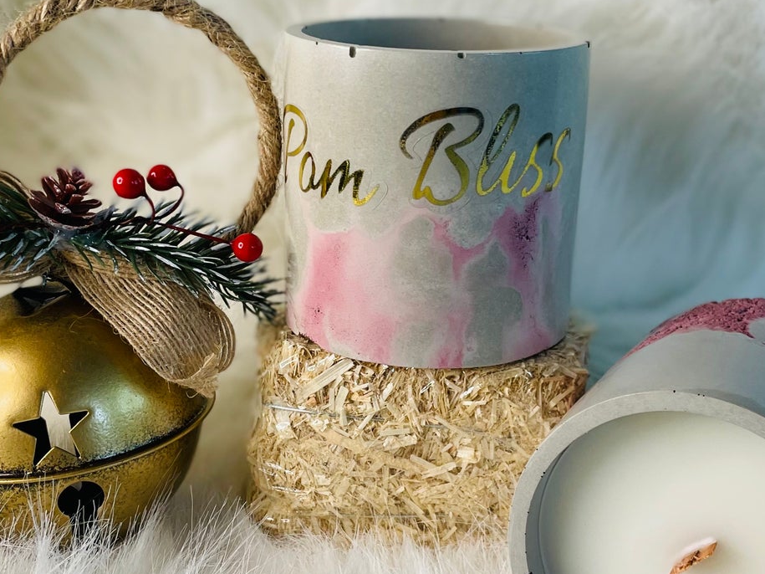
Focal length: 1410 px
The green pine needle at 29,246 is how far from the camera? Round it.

About 38 cm from the camera.

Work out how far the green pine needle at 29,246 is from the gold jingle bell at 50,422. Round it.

Around 5 cm.

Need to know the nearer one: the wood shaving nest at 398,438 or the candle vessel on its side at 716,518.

The candle vessel on its side is closest.

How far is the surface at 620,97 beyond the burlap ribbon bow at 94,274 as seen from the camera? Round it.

About 7 cm.

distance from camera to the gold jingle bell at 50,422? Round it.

Roughly 37 cm from the viewpoint.

